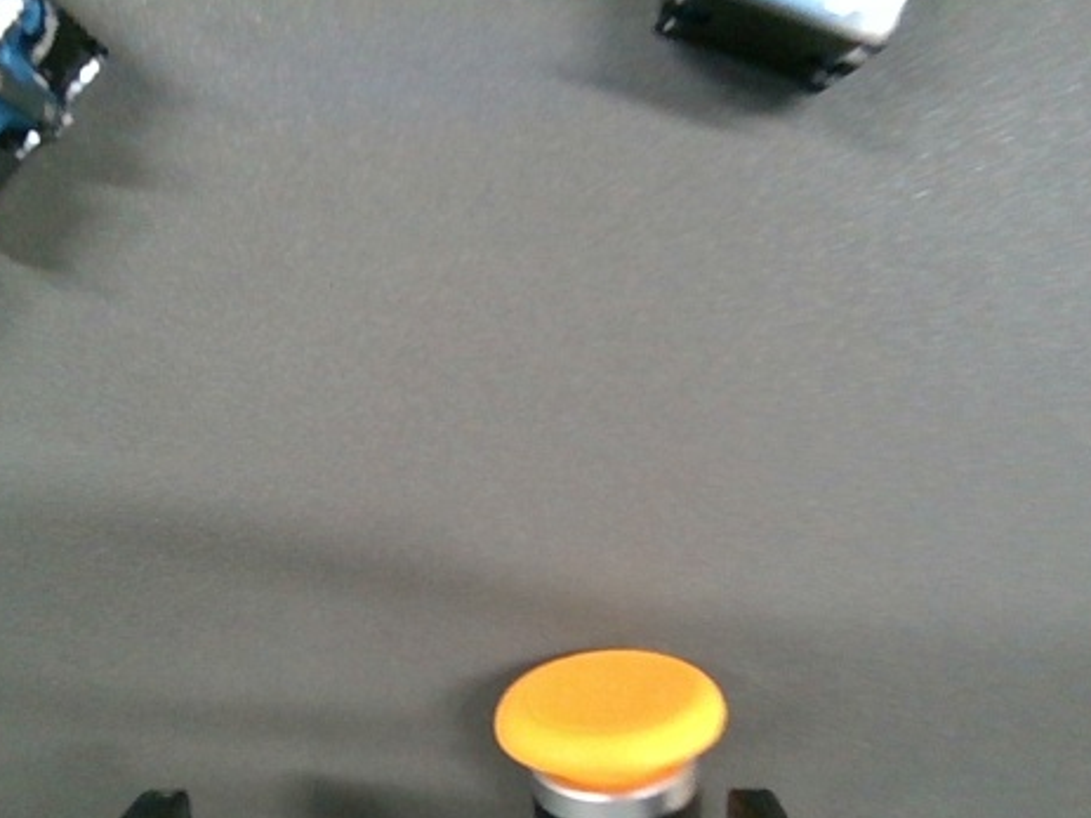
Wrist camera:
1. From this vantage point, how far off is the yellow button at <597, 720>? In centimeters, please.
15.5 centimeters.
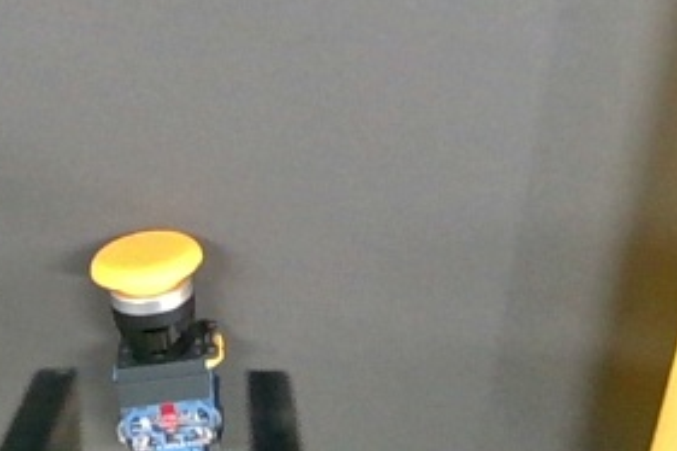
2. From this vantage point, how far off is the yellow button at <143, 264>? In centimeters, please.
32.4 centimeters.
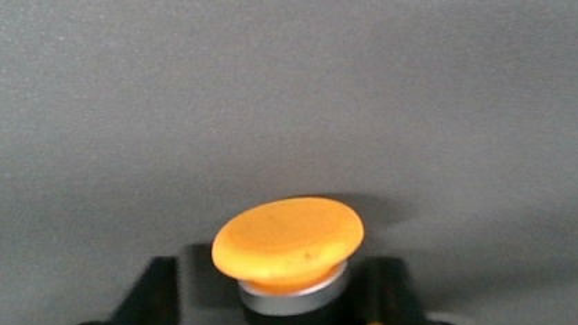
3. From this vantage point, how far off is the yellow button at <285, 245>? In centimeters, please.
13.0 centimeters.
